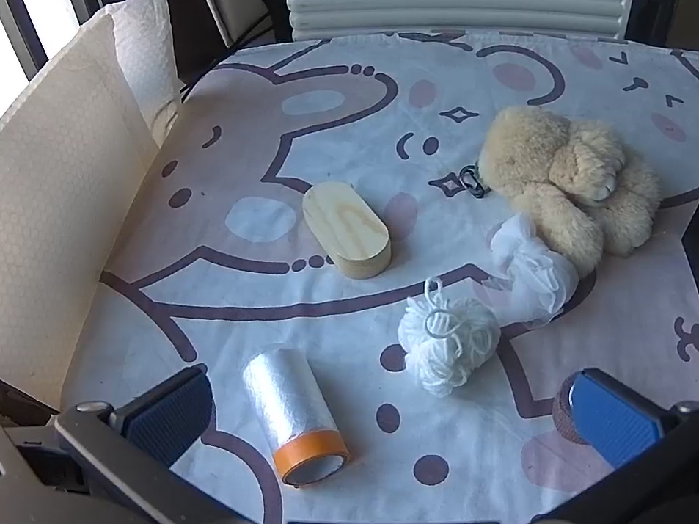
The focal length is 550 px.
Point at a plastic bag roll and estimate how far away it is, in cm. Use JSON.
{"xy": [309, 450], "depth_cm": 29.5}
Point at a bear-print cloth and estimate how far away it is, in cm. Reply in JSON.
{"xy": [216, 274], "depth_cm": 43.0}
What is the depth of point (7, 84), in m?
0.457
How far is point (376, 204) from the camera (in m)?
0.458
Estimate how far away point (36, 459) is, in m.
0.079
